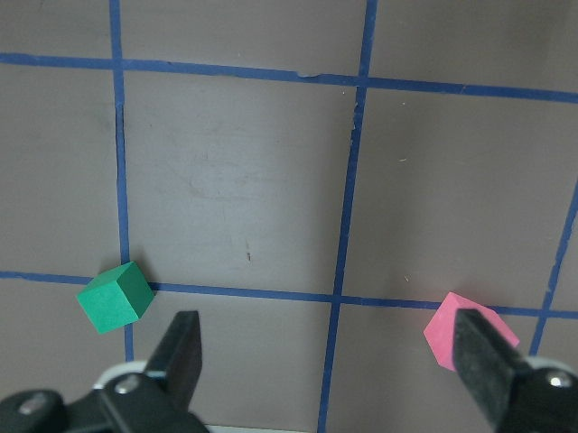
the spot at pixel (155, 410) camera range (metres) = 0.09
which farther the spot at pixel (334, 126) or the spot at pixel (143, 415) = spot at pixel (334, 126)
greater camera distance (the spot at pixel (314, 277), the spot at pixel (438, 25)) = spot at pixel (314, 277)
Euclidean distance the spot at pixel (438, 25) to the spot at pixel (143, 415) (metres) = 0.41
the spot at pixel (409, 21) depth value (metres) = 0.39
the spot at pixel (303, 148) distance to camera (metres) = 0.43
